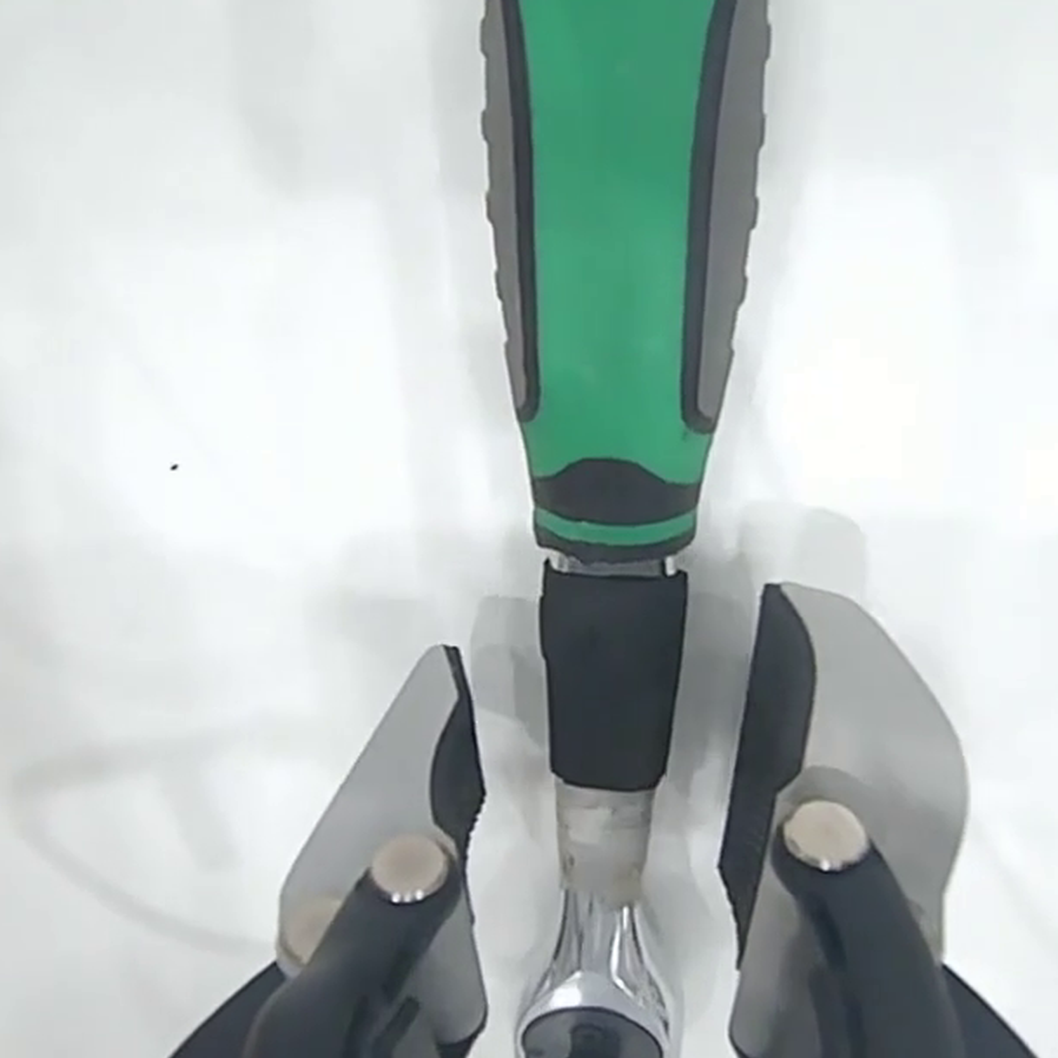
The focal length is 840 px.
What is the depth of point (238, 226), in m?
0.11
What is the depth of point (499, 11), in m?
0.08
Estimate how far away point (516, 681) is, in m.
0.14
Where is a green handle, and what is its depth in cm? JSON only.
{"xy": [622, 33], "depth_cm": 7.5}
